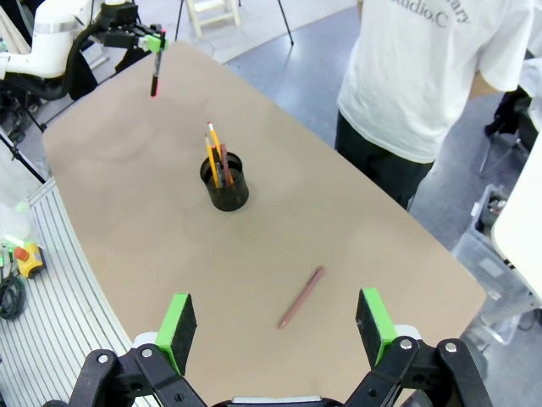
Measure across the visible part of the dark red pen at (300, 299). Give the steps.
Real size ≈ 13.9 cm
Opposite edges: (280, 328), (323, 267)
Size in pixels = √((323 − 280)² + (328 − 267)²) = 75 px
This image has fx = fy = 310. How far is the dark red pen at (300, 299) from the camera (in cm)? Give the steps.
Depth = focal length × real size / size in pixels = 310 × 13.9 / 75 = 57.5 cm
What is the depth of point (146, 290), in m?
0.569
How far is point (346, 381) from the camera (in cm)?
47.3
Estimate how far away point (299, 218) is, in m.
0.621
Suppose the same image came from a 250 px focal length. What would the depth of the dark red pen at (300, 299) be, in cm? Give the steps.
Depth = focal length × real size / size in pixels = 250 × 13.9 / 75 = 46.3 cm
